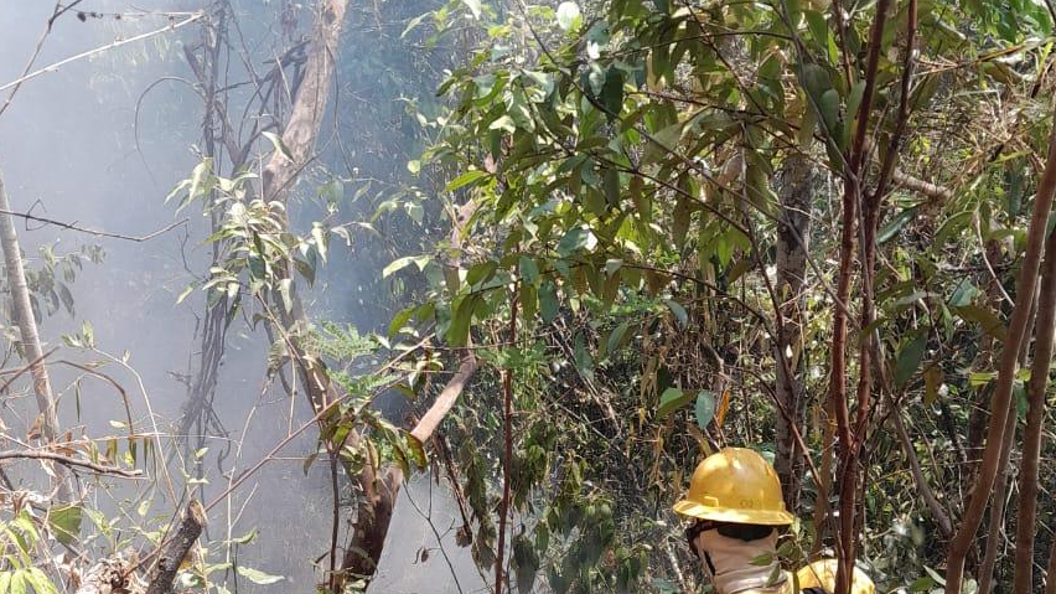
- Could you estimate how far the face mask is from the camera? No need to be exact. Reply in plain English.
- Close to 299 cm.
